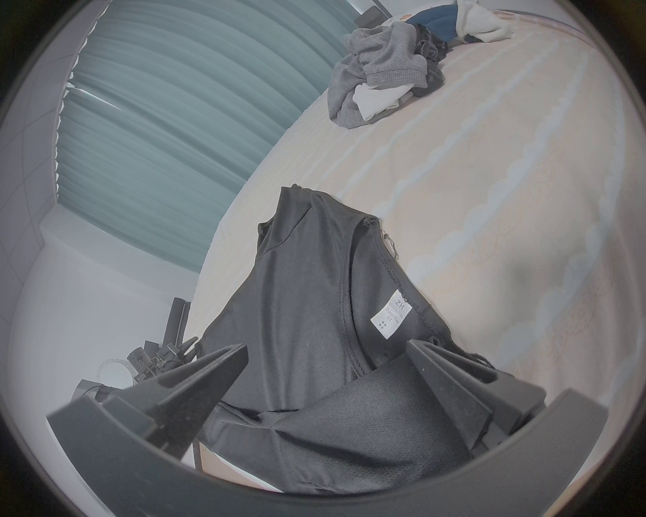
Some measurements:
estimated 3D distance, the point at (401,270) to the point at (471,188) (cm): 9.0
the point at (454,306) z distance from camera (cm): 9.3
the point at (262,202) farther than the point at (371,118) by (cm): 26.1
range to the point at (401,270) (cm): 12.6
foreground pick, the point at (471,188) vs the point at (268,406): point at (471,188)
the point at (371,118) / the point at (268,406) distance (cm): 43.7
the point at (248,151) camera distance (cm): 125.7
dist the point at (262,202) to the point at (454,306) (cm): 52.5
